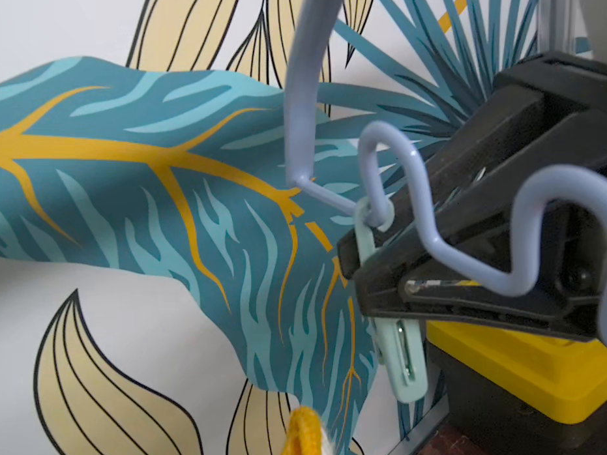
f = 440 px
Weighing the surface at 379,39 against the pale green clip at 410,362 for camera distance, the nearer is the pale green clip at 410,362.
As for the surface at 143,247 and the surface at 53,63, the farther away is the surface at 143,247.
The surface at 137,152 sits 30 cm from the camera.
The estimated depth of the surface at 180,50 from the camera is 31 cm.
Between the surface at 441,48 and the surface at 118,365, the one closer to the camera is the surface at 118,365.
